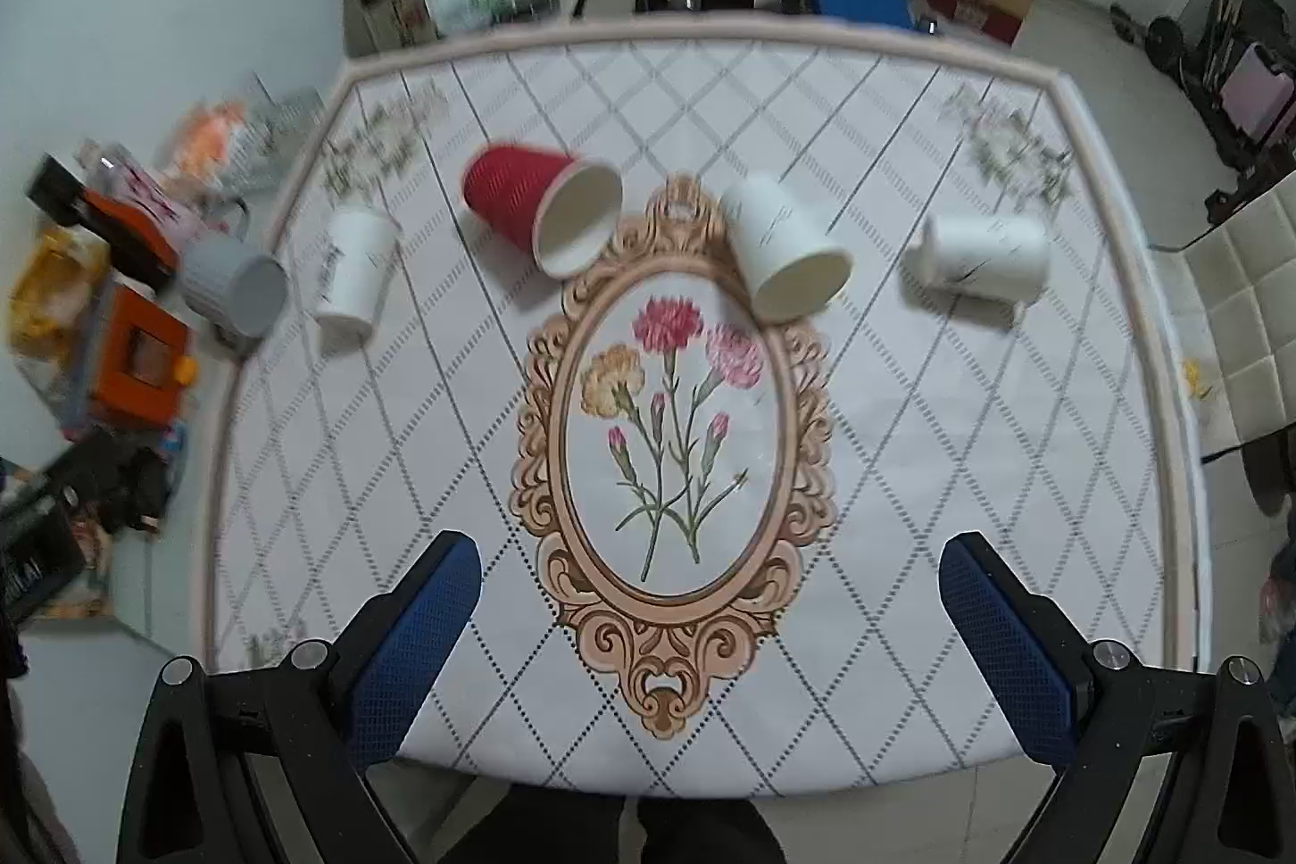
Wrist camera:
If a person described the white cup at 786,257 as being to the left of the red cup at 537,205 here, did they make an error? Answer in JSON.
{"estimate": "yes"}
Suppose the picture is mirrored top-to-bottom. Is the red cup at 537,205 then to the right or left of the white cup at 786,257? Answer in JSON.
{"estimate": "left"}
